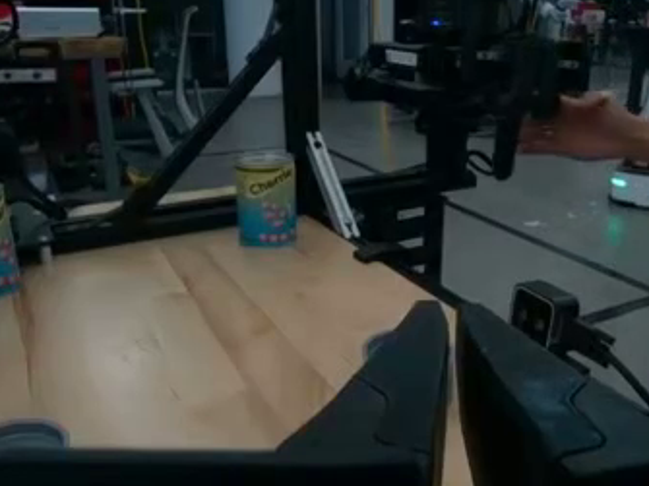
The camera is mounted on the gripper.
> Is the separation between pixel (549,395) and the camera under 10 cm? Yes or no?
Yes.
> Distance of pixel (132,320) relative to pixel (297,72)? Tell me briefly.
About 35.1 cm apart.
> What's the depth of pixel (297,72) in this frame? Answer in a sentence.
I'd say 74.8 cm.
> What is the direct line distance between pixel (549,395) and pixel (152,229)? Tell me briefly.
About 72.9 cm apart.
